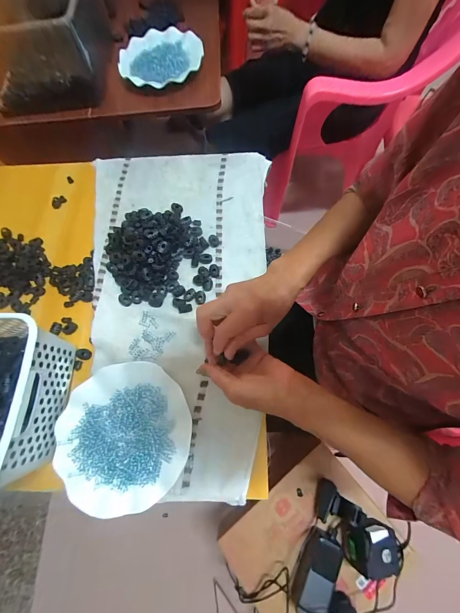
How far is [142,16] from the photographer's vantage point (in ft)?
2.091

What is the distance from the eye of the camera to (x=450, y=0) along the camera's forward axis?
589mm

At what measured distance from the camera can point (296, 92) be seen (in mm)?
707

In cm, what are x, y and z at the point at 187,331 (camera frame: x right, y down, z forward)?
(-6.9, 3.9, 40.9)

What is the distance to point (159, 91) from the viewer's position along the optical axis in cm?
54.3

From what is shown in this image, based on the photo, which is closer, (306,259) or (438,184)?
(438,184)

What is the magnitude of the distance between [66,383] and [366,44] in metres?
0.891

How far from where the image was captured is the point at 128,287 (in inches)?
16.71

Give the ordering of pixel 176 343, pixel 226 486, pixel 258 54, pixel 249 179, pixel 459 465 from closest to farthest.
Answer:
1. pixel 459 465
2. pixel 226 486
3. pixel 176 343
4. pixel 249 179
5. pixel 258 54

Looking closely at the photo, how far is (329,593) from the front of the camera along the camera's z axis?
0.459 metres

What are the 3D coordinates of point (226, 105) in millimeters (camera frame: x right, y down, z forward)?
(-10, -538, 686)

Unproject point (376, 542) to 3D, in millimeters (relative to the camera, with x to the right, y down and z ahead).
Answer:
(272, 438, 476)

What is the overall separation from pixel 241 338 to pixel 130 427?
8.05 inches

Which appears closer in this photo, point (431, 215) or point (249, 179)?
point (431, 215)

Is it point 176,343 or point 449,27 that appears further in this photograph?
point 449,27

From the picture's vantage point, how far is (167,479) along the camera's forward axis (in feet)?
1.079

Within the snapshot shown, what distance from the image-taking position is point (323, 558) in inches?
19.44

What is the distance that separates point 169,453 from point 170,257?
0.303 metres

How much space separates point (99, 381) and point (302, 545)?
0.522m

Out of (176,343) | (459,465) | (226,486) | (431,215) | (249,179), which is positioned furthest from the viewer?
(249,179)

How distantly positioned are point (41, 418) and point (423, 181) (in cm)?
50.5

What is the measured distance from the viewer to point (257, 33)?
0.563 meters

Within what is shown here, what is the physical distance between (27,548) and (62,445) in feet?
2.411
